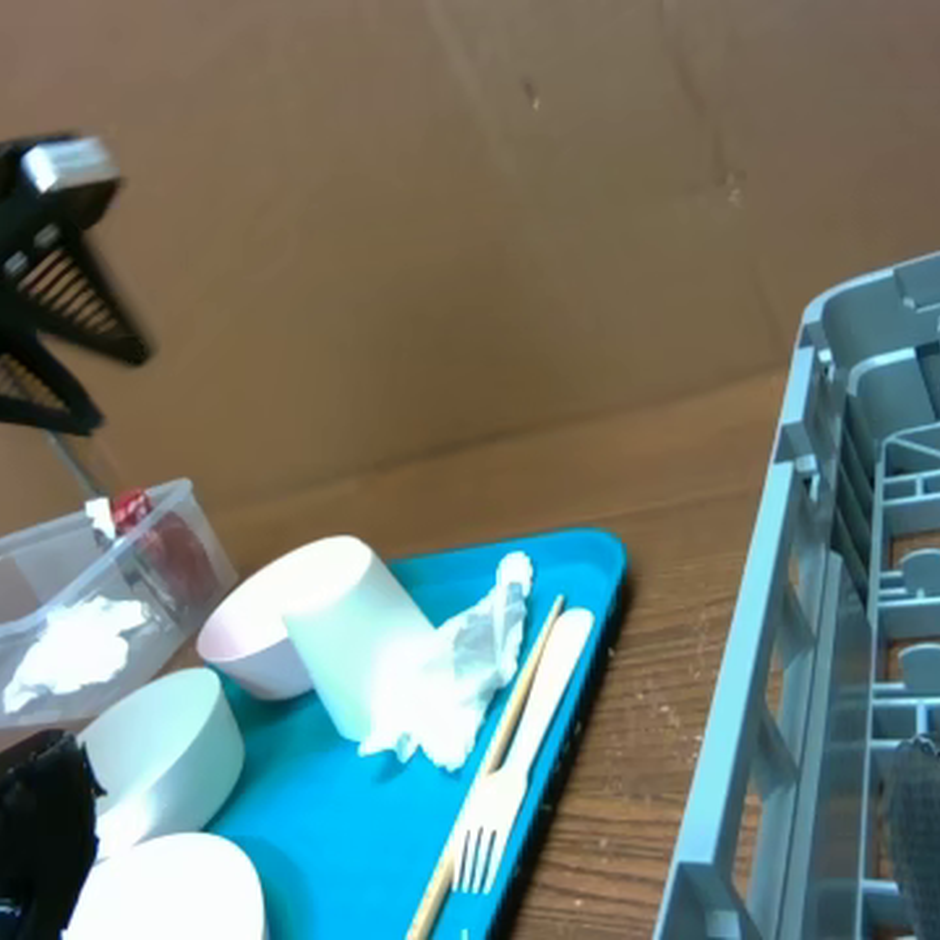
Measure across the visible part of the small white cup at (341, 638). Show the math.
Actual size ≈ 6.3 cm
Edges: (301, 659), (413, 603)
Size in pixels = √((413 − 301)² + (659 − 603)²) = 125 px
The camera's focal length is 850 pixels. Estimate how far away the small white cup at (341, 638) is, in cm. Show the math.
Distance from the camera = focal length × actual size / size in pixels = 850 × 6.3 / 125 = 42.8 cm
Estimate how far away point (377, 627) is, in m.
0.427
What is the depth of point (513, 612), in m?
0.456
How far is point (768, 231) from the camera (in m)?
0.561
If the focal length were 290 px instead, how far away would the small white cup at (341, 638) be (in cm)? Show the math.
Distance from the camera = focal length × actual size / size in pixels = 290 × 6.3 / 125 = 14.6 cm
